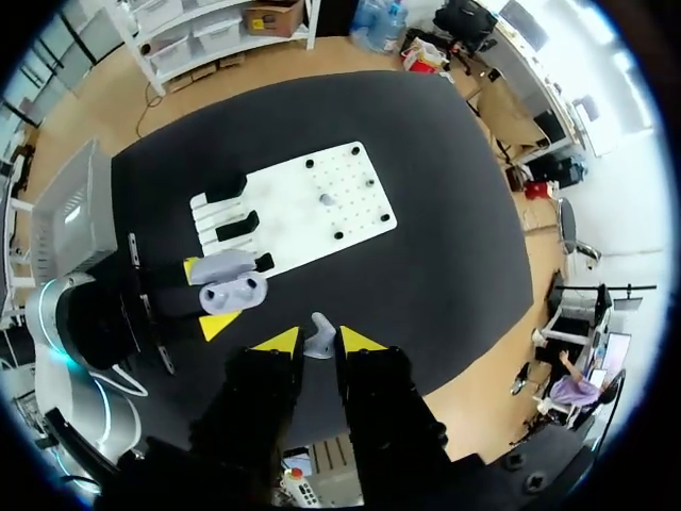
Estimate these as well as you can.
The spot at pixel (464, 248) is 0 cm above the table.
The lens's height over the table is 33 cm.
